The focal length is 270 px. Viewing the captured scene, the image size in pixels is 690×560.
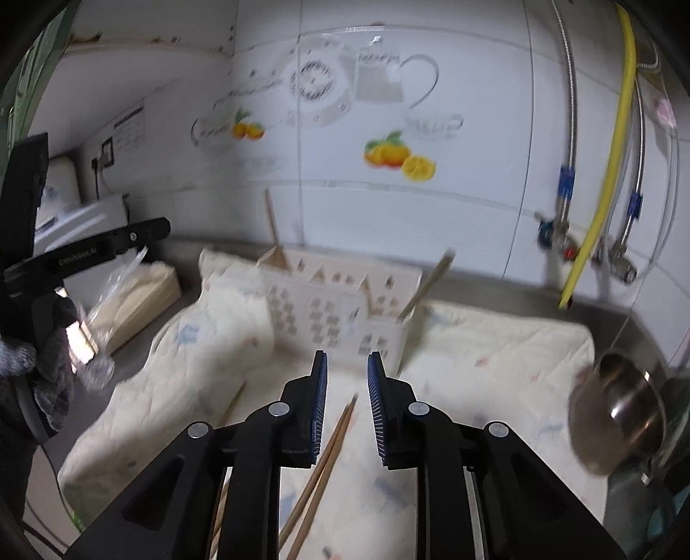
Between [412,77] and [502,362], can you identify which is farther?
[502,362]

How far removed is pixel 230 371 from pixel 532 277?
0.490m

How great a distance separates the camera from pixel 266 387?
0.335 meters

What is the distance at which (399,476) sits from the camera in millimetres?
232

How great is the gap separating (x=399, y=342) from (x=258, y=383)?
0.652 ft

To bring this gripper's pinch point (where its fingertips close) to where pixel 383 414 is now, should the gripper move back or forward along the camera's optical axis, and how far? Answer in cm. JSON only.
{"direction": "back", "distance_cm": 4.9}

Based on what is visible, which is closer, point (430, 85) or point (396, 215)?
point (430, 85)

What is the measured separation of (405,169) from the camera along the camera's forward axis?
0.333 m

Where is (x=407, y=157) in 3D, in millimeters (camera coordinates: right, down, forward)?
(86, -187, 322)

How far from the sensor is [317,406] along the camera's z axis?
0.084 m

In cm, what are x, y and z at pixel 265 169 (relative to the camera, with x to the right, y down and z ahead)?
(-12.9, -20.4, 38.8)

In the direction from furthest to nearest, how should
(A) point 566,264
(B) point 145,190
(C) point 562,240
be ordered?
(B) point 145,190, (A) point 566,264, (C) point 562,240

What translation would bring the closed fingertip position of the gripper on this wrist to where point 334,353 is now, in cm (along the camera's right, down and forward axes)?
(-1.4, 4.3, 21.4)

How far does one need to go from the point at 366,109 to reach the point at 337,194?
0.453 ft

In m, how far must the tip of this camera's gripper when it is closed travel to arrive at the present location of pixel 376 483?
0.194

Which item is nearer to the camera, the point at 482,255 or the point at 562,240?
the point at 562,240

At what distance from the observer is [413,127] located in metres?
0.297

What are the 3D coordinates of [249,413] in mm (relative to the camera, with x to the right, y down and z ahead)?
(-121, 153, 298)

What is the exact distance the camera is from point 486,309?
14.77 inches

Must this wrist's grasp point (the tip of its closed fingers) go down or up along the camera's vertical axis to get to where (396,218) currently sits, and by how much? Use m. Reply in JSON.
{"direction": "up", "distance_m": 0.147}

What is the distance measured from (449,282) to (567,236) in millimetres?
193

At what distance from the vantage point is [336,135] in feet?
1.090

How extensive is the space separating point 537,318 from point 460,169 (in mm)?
267

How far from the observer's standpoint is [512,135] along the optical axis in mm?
255

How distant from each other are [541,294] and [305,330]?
365 millimetres

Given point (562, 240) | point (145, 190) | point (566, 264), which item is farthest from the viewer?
point (145, 190)

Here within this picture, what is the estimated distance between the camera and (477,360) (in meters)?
0.368
